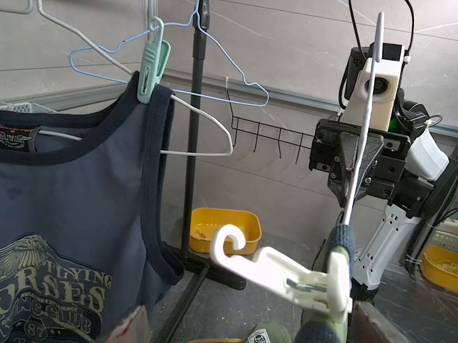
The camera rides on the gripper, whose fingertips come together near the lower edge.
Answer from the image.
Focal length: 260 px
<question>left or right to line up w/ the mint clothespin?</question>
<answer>left</answer>
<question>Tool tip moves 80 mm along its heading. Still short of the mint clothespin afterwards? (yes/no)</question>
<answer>Yes.</answer>
